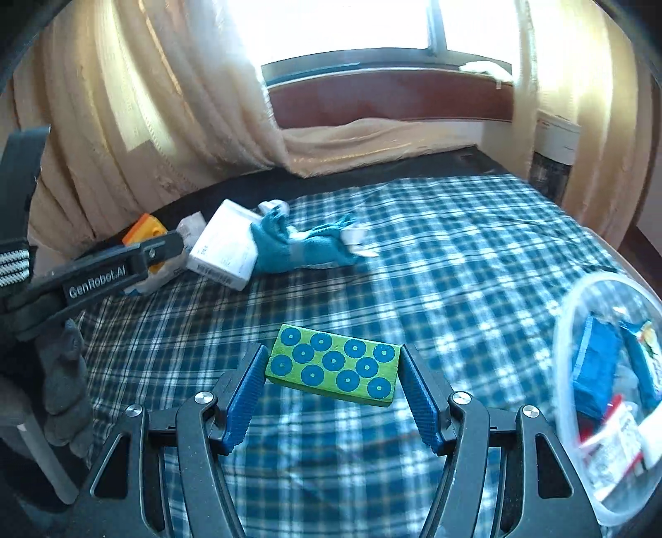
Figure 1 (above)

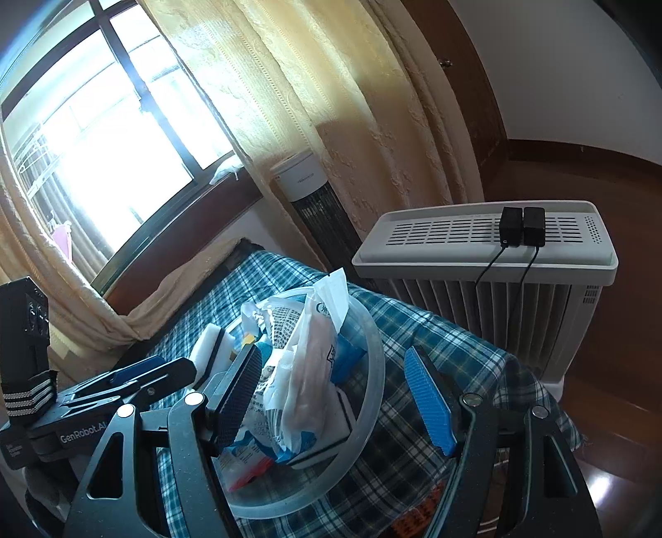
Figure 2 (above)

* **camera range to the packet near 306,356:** 14 cm
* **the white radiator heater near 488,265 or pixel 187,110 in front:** the white radiator heater near 488,265
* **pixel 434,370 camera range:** 9 cm
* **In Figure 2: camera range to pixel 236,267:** 52 cm
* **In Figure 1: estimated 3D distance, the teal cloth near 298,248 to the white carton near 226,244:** 8 cm
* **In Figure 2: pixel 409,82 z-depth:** 67 cm
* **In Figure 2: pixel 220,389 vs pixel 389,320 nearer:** pixel 220,389
